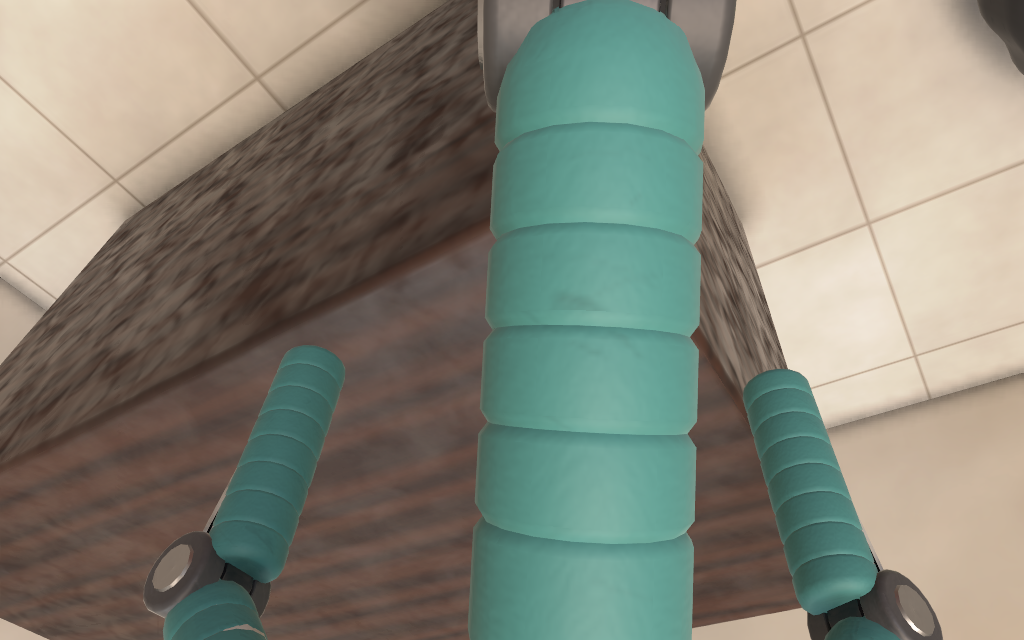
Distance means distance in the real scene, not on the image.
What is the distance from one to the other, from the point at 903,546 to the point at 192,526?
1.01 m

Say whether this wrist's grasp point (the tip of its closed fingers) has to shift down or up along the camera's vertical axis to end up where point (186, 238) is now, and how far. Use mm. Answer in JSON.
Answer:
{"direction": "up", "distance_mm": 75}

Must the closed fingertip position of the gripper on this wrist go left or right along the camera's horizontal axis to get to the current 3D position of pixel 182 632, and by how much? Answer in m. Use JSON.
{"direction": "left", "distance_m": 0.057}

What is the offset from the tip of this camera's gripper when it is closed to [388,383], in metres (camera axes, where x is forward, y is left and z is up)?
(0.300, 0.085, -0.049)

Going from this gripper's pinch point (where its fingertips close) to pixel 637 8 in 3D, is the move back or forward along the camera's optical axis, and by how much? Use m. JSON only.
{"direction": "back", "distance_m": 0.089}

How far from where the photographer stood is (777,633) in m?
1.07

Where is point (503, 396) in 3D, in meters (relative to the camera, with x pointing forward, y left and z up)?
(0.040, 0.001, -0.005)

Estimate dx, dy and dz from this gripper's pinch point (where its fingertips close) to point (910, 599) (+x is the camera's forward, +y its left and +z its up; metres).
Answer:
(-0.019, -0.057, -0.055)

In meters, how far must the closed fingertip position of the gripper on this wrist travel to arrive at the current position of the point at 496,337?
0.09

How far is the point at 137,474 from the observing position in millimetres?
520

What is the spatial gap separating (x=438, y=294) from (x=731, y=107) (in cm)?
63.2

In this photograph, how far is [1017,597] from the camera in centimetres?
93.3

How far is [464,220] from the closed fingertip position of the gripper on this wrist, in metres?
0.24

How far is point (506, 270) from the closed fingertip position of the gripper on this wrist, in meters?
0.09

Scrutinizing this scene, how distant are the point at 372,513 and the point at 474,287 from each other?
250mm

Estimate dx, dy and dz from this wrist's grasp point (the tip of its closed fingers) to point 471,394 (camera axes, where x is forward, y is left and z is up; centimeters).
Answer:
(30.1, 3.3, -5.7)

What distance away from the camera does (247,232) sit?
0.59m

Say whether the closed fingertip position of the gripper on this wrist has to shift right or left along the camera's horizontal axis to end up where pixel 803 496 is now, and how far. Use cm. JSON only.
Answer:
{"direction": "right", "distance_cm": 4.5}

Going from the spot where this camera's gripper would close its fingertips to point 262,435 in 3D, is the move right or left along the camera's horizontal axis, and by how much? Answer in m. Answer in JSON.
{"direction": "left", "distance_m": 0.055}

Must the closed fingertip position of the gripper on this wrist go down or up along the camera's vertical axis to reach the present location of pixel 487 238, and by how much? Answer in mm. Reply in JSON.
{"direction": "up", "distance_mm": 32}
